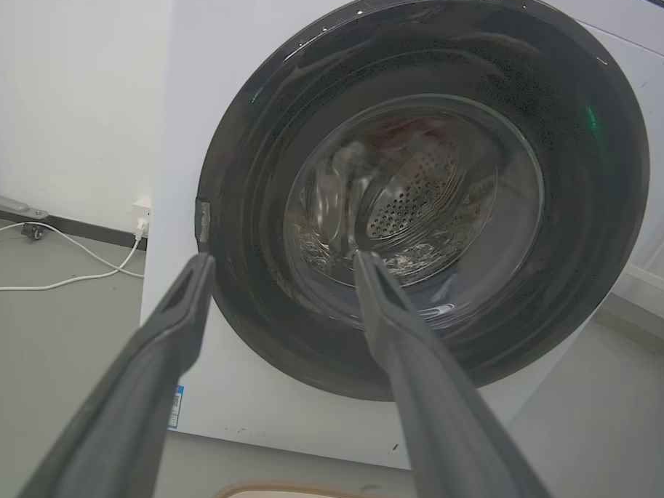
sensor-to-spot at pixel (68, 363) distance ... 68.5 cm
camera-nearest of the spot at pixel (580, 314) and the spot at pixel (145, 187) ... the spot at pixel (580, 314)
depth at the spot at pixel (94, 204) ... 105.4 cm
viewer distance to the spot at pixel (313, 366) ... 49.9 cm
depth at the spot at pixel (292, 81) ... 34.1 cm
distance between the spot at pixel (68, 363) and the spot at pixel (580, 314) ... 89.8 cm
